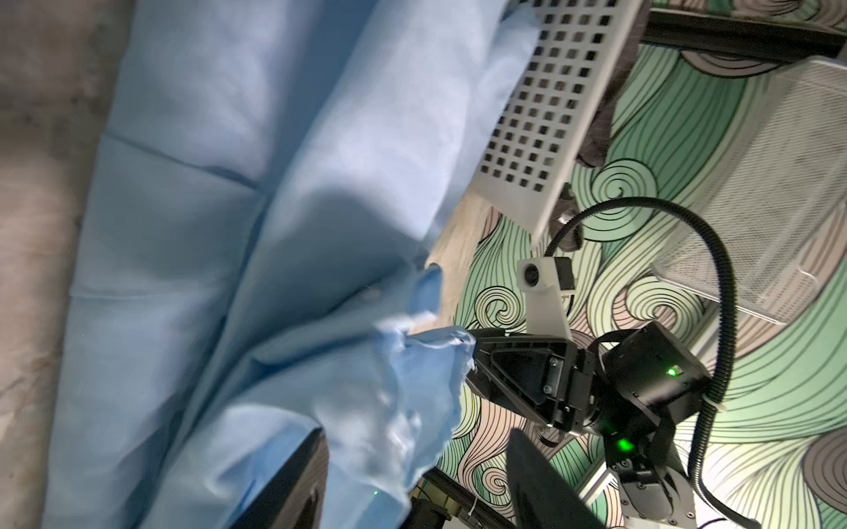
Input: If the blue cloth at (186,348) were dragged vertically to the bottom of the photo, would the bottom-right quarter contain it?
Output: no
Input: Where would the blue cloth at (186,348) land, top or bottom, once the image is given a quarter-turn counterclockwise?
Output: bottom
